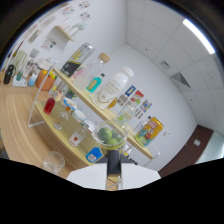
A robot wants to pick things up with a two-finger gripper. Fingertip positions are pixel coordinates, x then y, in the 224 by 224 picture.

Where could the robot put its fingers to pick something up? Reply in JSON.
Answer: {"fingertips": [[76, 125], [87, 138]]}

